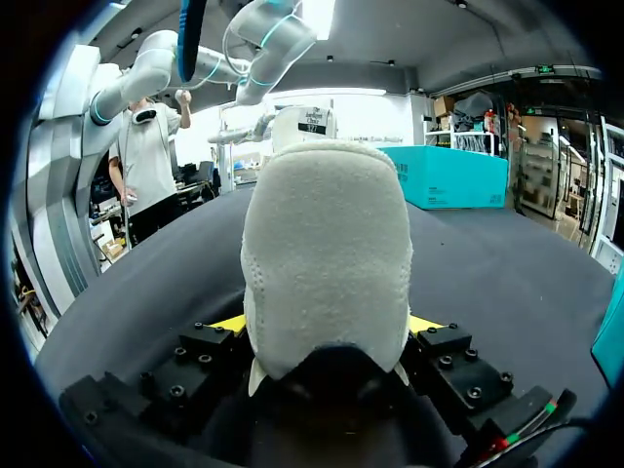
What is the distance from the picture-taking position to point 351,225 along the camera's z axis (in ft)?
0.210

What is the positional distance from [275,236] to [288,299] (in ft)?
0.068

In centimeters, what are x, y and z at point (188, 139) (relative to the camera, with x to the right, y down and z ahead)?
(-351.1, -253.0, 385.3)

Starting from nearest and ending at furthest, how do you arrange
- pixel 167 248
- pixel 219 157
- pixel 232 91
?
pixel 167 248
pixel 219 157
pixel 232 91

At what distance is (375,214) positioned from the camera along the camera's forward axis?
6.5 cm

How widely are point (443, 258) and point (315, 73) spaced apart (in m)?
5.311

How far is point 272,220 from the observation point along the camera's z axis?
0.211 feet

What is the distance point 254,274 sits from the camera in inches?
2.59

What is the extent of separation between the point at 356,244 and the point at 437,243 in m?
0.239

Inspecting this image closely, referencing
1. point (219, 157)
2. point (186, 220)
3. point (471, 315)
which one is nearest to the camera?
point (471, 315)

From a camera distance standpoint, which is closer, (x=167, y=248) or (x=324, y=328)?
(x=324, y=328)

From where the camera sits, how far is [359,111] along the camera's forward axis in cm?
418.2

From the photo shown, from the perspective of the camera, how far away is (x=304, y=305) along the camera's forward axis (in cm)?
6.2

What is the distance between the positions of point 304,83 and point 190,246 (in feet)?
16.828

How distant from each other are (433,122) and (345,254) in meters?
5.634

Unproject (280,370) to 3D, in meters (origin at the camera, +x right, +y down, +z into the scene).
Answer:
(-0.017, 0.048, 0.063)

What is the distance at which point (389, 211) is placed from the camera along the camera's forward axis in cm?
6.7

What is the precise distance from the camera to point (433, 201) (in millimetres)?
400

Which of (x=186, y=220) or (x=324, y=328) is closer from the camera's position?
(x=324, y=328)

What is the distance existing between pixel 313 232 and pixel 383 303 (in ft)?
0.109

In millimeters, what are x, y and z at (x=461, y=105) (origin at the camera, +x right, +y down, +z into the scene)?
(2249, -2248, 2327)

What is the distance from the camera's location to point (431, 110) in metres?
3.990

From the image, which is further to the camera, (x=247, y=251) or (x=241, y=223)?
(x=241, y=223)
